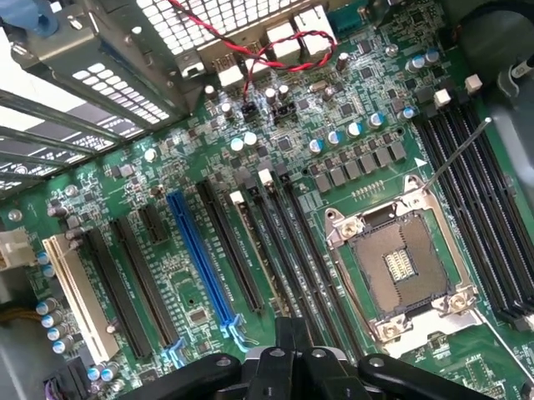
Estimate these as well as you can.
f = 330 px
- gripper opening for the CPU socket: 7.8 centimeters
- depth at the CPU socket: 21.4 centimeters
- depth of the ram: 21.5 centimeters
